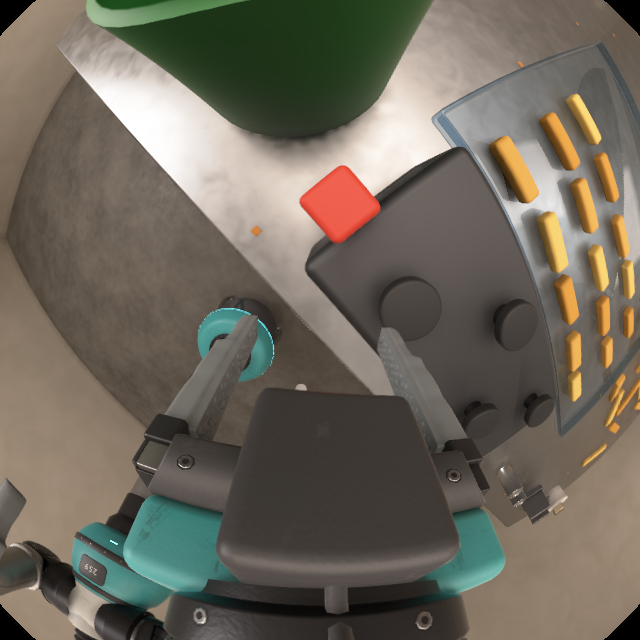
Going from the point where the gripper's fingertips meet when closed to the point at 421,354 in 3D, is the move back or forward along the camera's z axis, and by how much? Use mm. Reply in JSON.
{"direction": "forward", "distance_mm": 158}

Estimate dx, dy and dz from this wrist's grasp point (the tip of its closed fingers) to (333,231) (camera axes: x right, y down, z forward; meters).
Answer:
(0.013, -0.091, 0.063)

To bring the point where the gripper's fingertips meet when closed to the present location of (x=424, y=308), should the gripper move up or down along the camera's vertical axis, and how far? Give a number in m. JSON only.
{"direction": "up", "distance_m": 0.020}

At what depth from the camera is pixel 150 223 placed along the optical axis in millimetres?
1207

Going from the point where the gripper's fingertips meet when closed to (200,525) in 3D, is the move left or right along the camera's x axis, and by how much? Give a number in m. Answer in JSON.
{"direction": "left", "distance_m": 0.023}

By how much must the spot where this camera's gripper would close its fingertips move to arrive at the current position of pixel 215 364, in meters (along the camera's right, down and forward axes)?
(-0.045, 0.011, -0.063)

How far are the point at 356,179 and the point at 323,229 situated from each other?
5.8 cm

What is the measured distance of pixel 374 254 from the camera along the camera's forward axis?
10.92 inches

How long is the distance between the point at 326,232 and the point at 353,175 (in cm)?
6.1

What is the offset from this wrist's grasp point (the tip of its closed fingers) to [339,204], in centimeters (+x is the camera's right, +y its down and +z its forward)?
(1.9, -11.5, 5.2)

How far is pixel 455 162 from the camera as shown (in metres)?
0.230

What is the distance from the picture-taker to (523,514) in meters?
1.078

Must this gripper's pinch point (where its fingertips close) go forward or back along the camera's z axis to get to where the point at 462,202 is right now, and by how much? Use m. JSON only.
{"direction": "forward", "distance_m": 0.080}

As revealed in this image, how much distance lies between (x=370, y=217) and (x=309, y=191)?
0.204 feet

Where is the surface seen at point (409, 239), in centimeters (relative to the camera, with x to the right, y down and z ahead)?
(10.1, -9.1, 26.9)

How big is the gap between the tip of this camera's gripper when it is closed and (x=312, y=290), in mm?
320

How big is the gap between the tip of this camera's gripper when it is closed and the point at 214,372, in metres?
0.082

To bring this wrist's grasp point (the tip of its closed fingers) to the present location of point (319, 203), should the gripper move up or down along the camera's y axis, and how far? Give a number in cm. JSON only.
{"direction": "up", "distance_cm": 11.6}

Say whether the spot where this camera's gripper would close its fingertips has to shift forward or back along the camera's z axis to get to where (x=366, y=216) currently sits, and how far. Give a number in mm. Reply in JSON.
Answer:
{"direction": "forward", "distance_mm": 57}

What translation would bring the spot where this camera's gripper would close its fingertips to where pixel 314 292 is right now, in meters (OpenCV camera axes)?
(-0.010, -0.060, 0.314)
